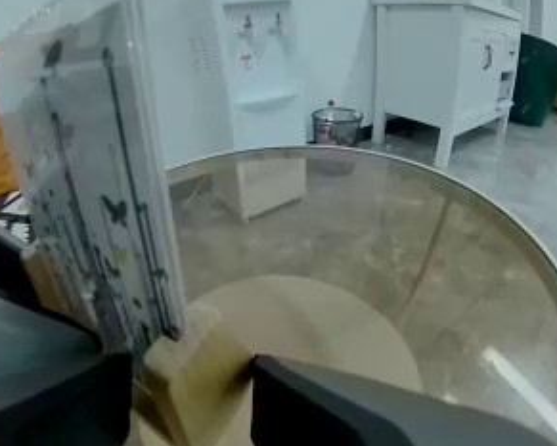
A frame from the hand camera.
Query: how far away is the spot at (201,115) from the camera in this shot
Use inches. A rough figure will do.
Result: 39 in, roughly.
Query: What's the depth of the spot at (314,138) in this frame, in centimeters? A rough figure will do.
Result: I'd say 136 cm.
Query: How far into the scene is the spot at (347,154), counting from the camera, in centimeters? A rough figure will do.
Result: That's 49 cm.
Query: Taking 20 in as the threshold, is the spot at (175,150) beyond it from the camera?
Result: yes
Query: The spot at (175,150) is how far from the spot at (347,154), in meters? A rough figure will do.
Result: I'd say 0.80 m.
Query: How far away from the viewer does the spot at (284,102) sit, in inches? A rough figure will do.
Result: Looks like 36 in.
